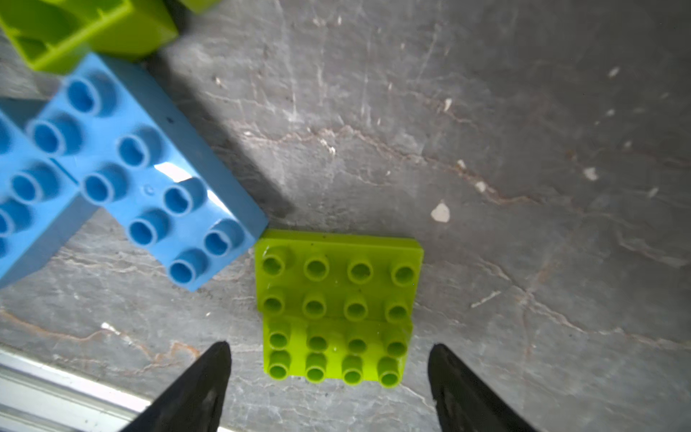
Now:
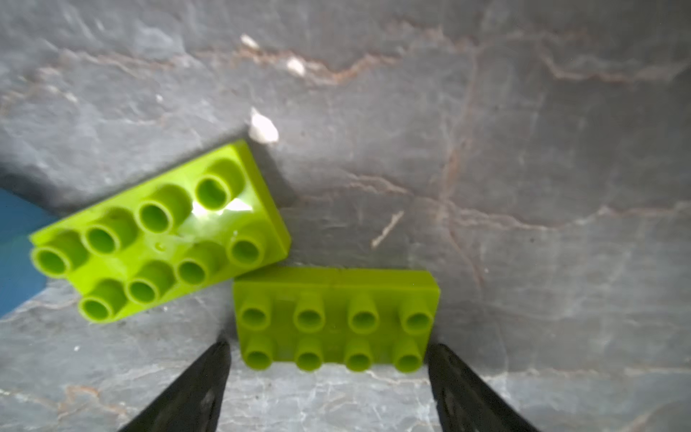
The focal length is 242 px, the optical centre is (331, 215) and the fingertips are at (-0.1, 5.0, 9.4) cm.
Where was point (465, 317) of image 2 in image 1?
[507, 375]
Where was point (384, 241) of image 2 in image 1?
[479, 306]
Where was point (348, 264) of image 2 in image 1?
[449, 315]
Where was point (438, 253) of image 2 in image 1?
[509, 325]
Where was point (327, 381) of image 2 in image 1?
[387, 396]
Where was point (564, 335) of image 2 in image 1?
[564, 407]
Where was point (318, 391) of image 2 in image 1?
[376, 402]
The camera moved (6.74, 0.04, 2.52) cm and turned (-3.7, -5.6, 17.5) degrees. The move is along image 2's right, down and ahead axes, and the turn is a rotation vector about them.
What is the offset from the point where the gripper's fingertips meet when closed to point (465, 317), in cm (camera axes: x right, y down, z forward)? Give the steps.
In image 1: (507, 375)
Lens distortion: small
With the camera's turn undone = (507, 375) rotated by (3.7, 5.6, -17.5) degrees = (580, 300)
Disparity in x = 580 − 465 = 115 px
Pixels from centre = 580 − 331 = 249 px
Depth = (focal length × move right − pixels from centre × move ahead) ÷ disparity = (242 × 6.74 − 249 × 2.52) ÷ 115 = (1631.08 − 627.48) ÷ 115 = 1003.6 ÷ 115 = 8.7 cm
Right of the camera ≈ 4.9 cm
Down from the camera ≈ 3.4 cm
Offset = (right, down, depth) − fingertips = (4.9, 3.4, 8.7) − (-0.1, 5.0, 9.4) = (5.0, -1.6, -0.7) cm
Between the fingers? maybe
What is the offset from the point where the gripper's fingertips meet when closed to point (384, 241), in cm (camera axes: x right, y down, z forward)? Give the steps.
In image 1: (479, 306)
Lens distortion: small
With the camera's turn undone = (479, 306) rotated by (3.7, 5.6, -17.5) degrees = (531, 240)
Disparity in x = 531 − 384 = 147 px
Pixels from centre = 531 − 331 = 200 px
Depth = (focal length × move right − pixels from centre × move ahead) ÷ disparity = (242 × 6.74 − 200 × 2.52) ÷ 147 = (1631.08 − 504) ÷ 147 = 1127.08 ÷ 147 = 7.7 cm
Right of the camera = (x − centre x) × depth ÷ focal length = (384 − 331) × 7.7 ÷ 242 = 1.7 cm
Down from the camera = (y − centre y) × depth ÷ focal length = (241 − 215) × 7.7 ÷ 242 = 0.8 cm
Offset = (right, down, depth) − fingertips = (1.7, 0.8, 7.7) − (-0.1, 5.0, 9.4) = (1.8, -4.2, -1.7) cm
Between the fingers? no
